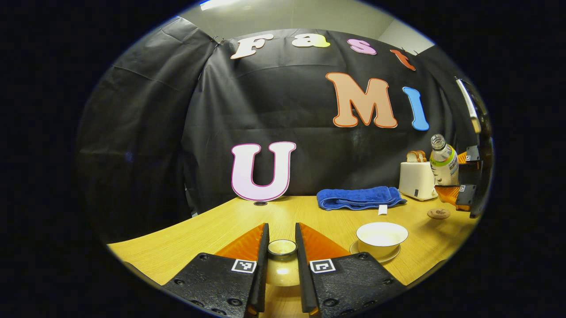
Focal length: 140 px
How far is pixel (368, 143) from where the picture was taken? (Unit: centimeters) Leave out the unit.
53.8

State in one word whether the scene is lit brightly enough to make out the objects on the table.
Yes

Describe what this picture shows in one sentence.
A fisheye view shows a gripper with two black and orange fingers over a wooden table holding a white bowl, a folded blue towel, a bottle and a white toaster-like object, with colourful letters in front of a black cloth backdrop.

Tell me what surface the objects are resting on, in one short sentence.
They are on a light-coloured wooden table.

